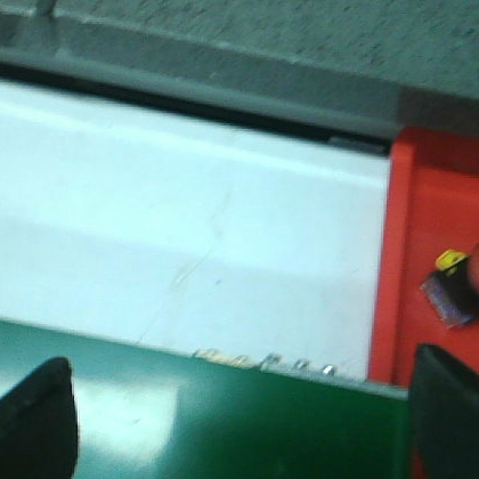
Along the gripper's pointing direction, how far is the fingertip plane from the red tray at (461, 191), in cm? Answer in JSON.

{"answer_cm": 27.7}

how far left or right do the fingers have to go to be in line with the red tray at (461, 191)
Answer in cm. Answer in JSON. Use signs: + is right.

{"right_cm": 14.8}

